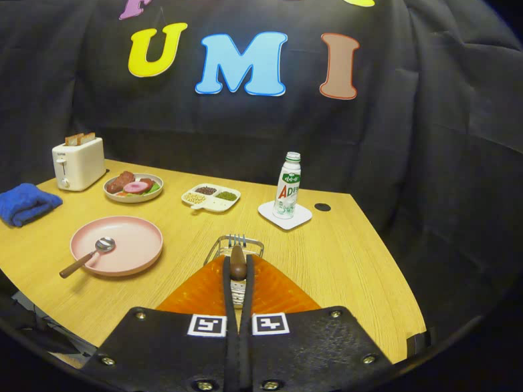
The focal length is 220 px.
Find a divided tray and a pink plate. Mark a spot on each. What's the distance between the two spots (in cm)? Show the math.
Divided tray: at (211, 196), depth ≈ 65.7 cm
Pink plate: at (136, 249), depth ≈ 39.1 cm
Difference in the image plane ≈ 16.1 cm
Depth difference = 65.7 - 39.1 = 26.6 cm
Total distance = √(difference in the image plane² + depth difference²) = √(16.1² + 26.6²) = 31.1 cm
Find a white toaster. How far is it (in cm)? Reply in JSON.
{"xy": [78, 163], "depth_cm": 57.0}
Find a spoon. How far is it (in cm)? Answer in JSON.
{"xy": [100, 246], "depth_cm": 36.0}
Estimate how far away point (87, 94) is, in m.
0.90
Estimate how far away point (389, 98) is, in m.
0.61
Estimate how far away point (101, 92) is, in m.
0.88
